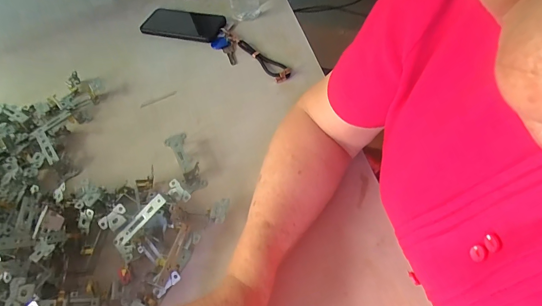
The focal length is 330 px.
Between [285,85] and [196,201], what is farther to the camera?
[285,85]

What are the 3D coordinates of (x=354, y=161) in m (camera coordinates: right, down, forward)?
(0.112, 0.012, 0.439)

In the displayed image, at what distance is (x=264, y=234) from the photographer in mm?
324

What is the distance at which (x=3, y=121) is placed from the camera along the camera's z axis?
20.47 inches

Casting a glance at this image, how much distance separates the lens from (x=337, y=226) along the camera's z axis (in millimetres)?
389

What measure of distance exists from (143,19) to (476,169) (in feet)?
2.332

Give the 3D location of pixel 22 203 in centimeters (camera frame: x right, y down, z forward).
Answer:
(-30.3, 6.1, 39.9)

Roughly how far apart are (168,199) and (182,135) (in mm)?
136

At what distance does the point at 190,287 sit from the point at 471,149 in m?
0.301

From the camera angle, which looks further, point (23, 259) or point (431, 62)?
point (23, 259)

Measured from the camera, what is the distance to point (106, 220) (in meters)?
0.358

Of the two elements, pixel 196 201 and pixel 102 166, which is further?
pixel 102 166

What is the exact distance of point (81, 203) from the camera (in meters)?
0.395

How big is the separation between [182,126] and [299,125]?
0.683ft

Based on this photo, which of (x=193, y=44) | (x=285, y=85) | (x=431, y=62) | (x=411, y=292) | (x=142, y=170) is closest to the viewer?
(x=431, y=62)

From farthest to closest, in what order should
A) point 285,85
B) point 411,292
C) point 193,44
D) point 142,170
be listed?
point 193,44 > point 285,85 > point 142,170 > point 411,292

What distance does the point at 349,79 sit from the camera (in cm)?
34.4

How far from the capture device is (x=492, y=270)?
0.727 feet

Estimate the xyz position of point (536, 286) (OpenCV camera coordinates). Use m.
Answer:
(0.161, 0.080, 0.199)

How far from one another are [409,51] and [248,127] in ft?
0.947

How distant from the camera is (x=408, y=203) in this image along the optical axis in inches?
10.93

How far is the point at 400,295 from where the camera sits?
13.47 inches

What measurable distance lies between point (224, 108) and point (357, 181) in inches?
9.67
